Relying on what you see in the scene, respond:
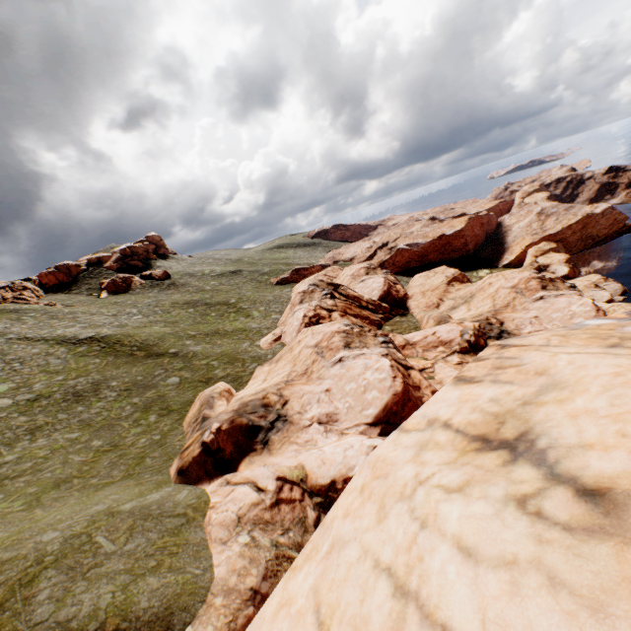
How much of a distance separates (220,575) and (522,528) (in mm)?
15074

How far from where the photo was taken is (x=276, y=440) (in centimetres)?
2088

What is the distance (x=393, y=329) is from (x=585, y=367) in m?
39.4

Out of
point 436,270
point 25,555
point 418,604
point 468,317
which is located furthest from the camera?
point 436,270

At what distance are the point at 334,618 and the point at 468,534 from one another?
4.22 feet

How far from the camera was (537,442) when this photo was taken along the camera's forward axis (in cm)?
278

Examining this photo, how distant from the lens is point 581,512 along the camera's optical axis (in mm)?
1985

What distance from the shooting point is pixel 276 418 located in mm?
22547

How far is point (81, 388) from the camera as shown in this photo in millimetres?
29500

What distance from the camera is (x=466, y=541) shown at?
220 cm

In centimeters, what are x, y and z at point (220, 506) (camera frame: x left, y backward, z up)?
(483, -1603, -969)

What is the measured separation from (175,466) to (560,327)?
2177 cm

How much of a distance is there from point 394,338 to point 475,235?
172 feet

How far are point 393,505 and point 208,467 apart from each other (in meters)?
19.4

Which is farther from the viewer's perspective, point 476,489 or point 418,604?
point 476,489

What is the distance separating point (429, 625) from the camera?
1.96m

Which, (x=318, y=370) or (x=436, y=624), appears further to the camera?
(x=318, y=370)

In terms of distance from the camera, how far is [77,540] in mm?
13195

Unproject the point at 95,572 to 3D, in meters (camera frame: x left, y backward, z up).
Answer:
(8.45, -12.09, -9.85)

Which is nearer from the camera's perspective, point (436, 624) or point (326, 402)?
point (436, 624)

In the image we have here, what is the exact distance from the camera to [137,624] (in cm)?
1073

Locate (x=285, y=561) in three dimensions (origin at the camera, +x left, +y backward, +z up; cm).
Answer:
(126, -1324, -1032)

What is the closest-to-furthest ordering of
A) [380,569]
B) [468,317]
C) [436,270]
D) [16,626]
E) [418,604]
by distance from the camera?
[418,604] → [380,569] → [16,626] → [468,317] → [436,270]
